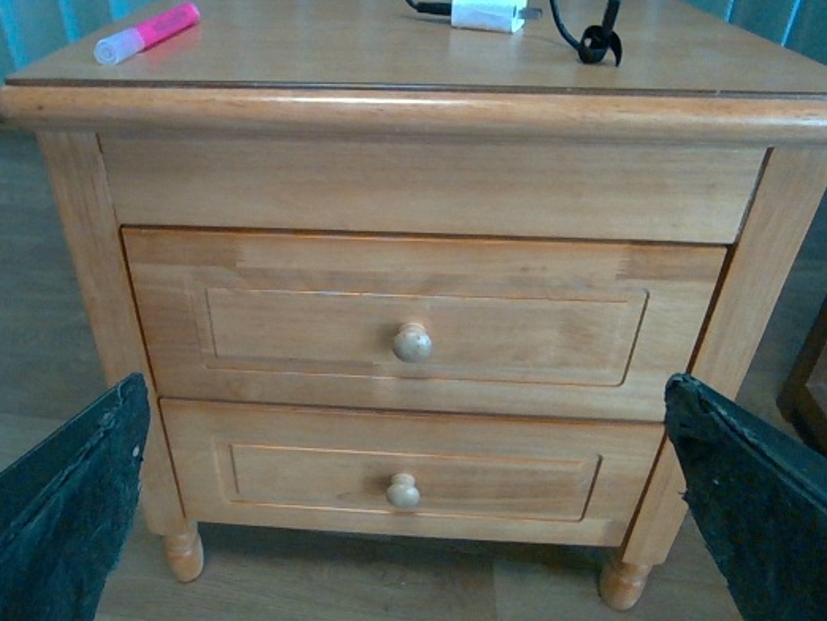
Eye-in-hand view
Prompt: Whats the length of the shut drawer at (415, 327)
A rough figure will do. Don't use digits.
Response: Three hundred sixty-two millimetres.

